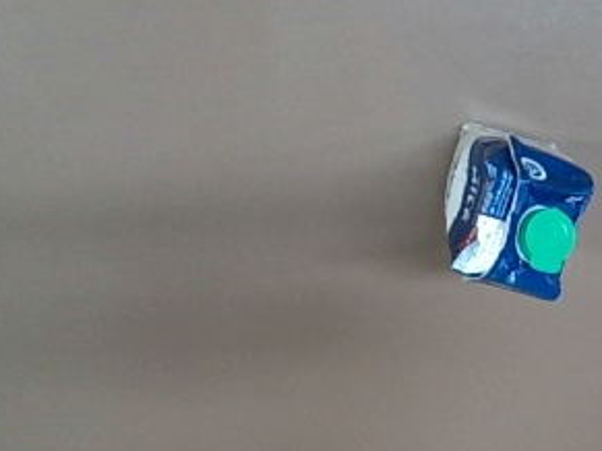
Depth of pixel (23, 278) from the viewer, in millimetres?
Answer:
Roughly 690 millimetres
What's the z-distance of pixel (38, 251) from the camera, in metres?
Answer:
Roughly 0.684 metres
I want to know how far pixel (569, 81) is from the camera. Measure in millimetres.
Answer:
Roughly 593 millimetres
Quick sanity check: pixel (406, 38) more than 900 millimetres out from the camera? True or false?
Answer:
False
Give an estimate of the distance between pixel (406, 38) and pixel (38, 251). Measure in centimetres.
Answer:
Roughly 34.1 centimetres
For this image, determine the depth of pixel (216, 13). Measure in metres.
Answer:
Roughly 0.626 metres
